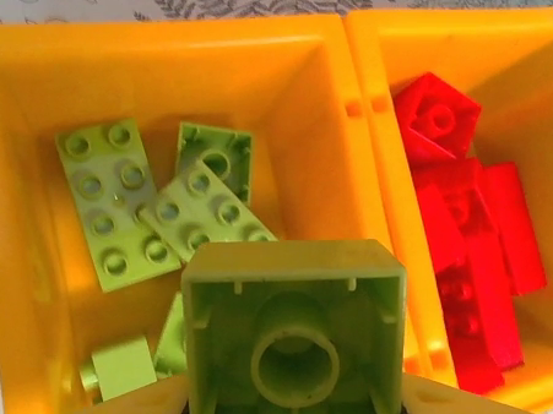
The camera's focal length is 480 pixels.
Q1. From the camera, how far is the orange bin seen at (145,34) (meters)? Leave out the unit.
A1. 0.14

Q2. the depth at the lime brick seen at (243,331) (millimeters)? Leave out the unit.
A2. 75

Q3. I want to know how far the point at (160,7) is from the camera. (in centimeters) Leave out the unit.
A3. 23

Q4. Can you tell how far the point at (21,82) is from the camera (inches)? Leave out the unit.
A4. 6

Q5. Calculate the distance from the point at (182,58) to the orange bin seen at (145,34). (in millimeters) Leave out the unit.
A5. 13

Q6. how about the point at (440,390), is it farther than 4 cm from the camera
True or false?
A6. True

